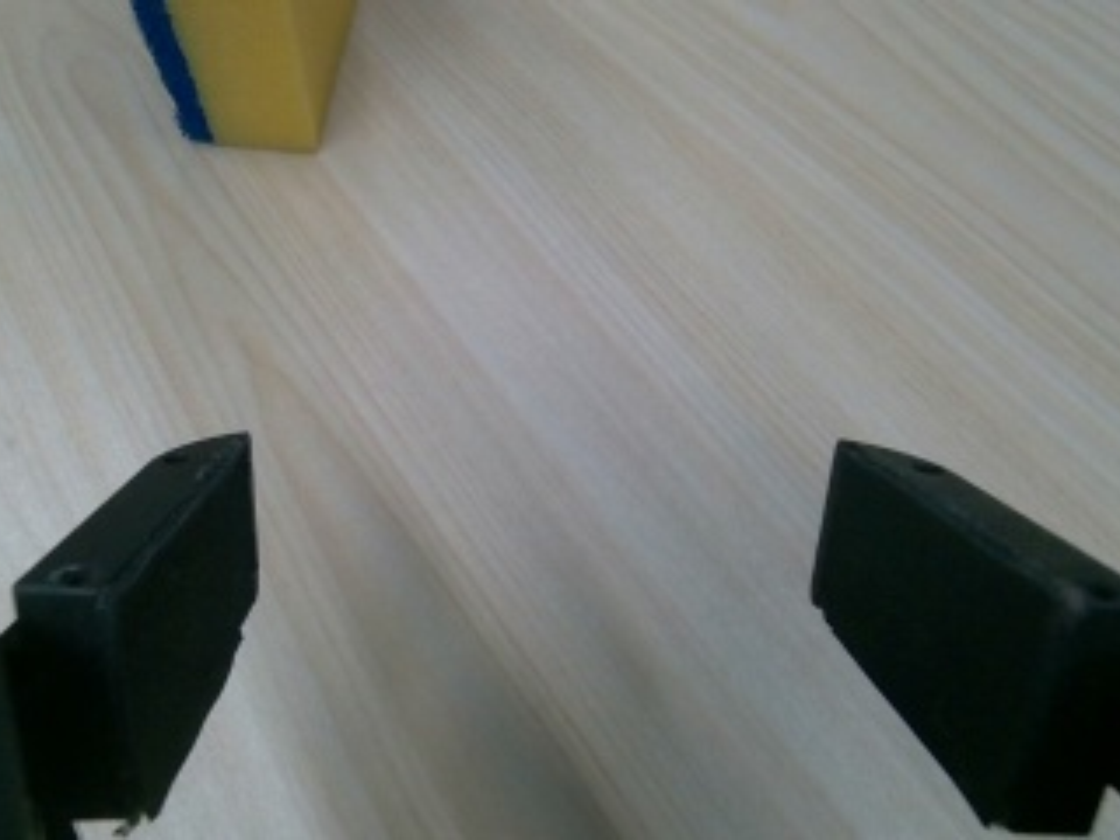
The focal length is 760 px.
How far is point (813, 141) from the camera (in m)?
0.19
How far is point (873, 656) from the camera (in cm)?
8.7
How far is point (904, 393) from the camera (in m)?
0.16
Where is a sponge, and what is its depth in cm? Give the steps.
Pixel: (246, 54)
Opposite edges: (162, 75), (334, 75)
Span in pixels = 334 − 162 = 172 px
True span ≈ 3.9 cm
Distance = focal length × true span ÷ span in pixels = 760 × 3.9 ÷ 172 = 17.2 cm
